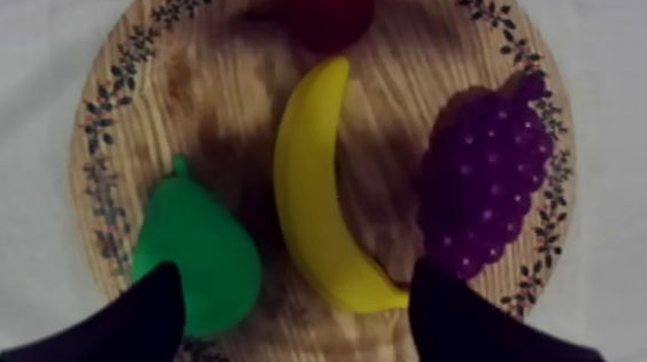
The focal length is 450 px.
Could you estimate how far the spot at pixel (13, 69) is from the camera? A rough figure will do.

From the lens, the spot at pixel (13, 69) is about 22 centimetres away.

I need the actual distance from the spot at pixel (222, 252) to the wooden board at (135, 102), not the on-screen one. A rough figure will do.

Going straight from the spot at pixel (222, 252) to the wooden board at (135, 102) covers 10 centimetres.

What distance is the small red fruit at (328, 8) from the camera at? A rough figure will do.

The distance between the camera and the small red fruit at (328, 8) comes out to 21 centimetres.

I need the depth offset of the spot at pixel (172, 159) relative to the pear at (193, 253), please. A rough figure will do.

Along the optical axis, the spot at pixel (172, 159) is offset behind the pear at (193, 253) by 4 centimetres.

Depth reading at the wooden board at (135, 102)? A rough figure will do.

From the viewpoint of this photo, the wooden board at (135, 102) is 22 centimetres away.

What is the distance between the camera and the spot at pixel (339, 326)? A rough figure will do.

The estimated depth of the spot at pixel (339, 326) from the camera is 26 centimetres.

